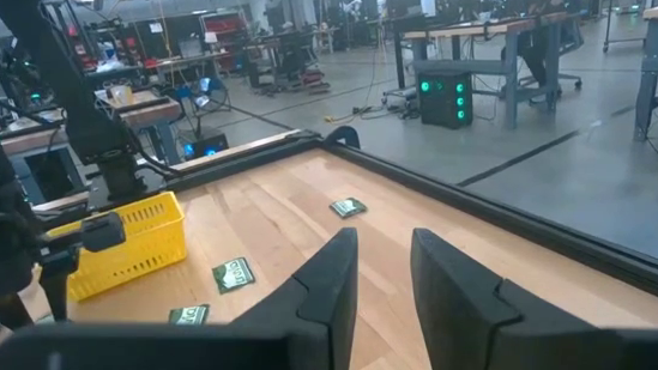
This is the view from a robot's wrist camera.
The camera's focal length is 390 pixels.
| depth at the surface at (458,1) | 9.8 ft. |
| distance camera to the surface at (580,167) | 7.4 ft. |
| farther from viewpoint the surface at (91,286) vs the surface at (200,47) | The surface at (200,47). |
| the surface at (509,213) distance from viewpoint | 1.4 ft. |
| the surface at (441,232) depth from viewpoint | 1.4 ft. |
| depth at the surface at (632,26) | 12.0 ft. |
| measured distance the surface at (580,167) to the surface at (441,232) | 7.6 ft. |
